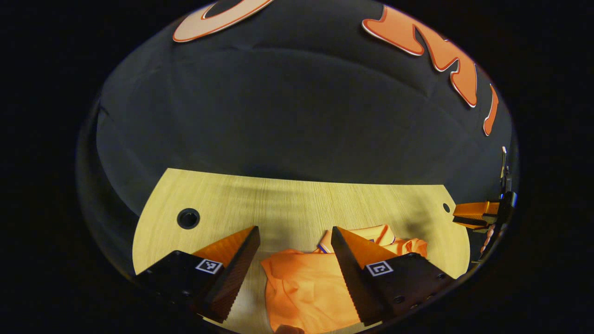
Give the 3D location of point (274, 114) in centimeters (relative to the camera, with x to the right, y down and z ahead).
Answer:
(-3.8, -11.0, 24.0)

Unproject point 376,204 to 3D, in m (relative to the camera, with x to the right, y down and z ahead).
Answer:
(0.213, 0.104, 0.348)

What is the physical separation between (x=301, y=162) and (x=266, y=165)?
79 millimetres

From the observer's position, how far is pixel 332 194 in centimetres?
35.9

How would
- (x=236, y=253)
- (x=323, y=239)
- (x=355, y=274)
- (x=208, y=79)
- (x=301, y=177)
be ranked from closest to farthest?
(x=355, y=274) → (x=236, y=253) → (x=208, y=79) → (x=323, y=239) → (x=301, y=177)

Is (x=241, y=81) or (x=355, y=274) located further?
(x=241, y=81)

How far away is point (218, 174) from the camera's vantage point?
351mm

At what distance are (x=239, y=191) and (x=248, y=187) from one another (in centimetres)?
2.4

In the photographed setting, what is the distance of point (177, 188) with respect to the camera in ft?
0.947

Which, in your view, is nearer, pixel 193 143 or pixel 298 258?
pixel 298 258

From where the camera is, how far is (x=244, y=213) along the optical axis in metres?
0.281

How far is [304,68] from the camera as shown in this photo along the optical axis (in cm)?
17.7

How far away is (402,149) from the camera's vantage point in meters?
0.294

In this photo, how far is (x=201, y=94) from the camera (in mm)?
197

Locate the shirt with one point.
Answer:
(301,288)

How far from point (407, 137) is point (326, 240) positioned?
311 mm

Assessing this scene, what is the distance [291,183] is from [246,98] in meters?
0.245

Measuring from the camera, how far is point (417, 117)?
221mm
